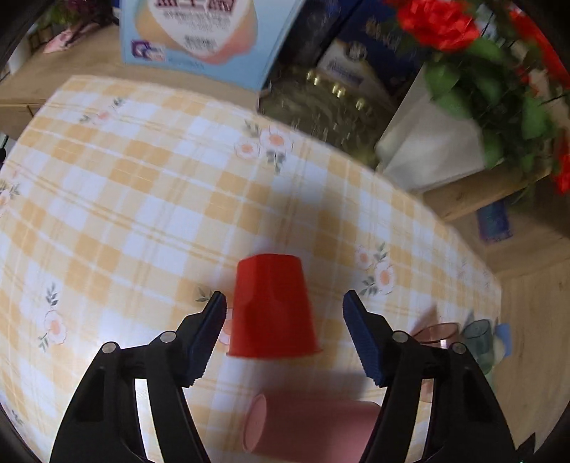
Q: Which is farther out, the spot at <427, 289> or the spot at <374, 133>?
A: the spot at <374, 133>
Q: how far away is the spot at <219, 211> from the camera in this shot
A: around 18.6 cm
Q: Need the farther of the spot at <361, 326> and the spot at <425, 159> from the camera.
A: the spot at <425, 159>
Q: Distance of the spot at <366, 360> from the lens?
A: around 7.4 cm
Q: how far between the spot at <183, 188> and the spot at <366, 360>
A: around 18.6 cm
Q: The spot at <425, 159> and the spot at <219, 211>: distance?
A: around 27.5 cm
